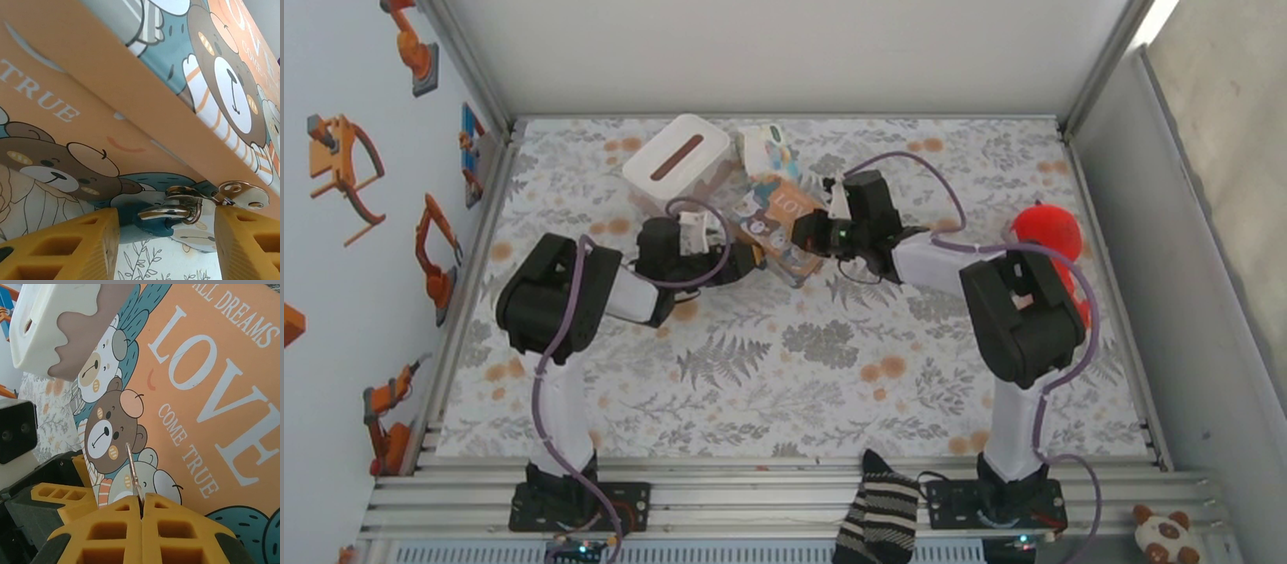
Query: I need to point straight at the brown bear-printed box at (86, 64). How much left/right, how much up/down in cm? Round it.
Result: Left 2 cm / up 6 cm
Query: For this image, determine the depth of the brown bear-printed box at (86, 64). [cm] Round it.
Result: Around 5 cm
